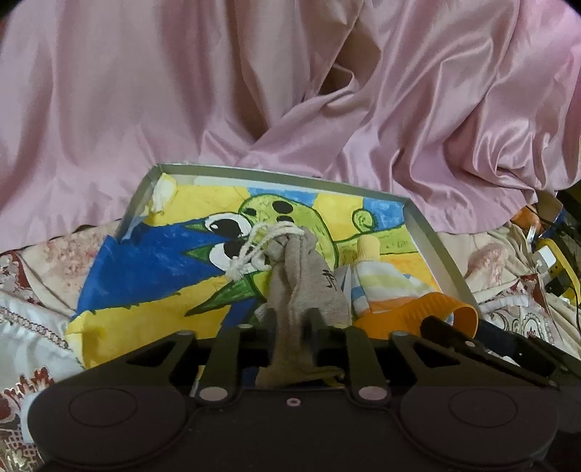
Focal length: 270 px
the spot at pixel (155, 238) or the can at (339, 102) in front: No can visible.
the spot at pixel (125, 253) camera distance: 20.3 cm.
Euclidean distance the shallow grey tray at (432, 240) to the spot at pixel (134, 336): 34.8 cm.
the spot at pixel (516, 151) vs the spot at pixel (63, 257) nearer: The spot at pixel (63, 257).
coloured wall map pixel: Not in this picture.
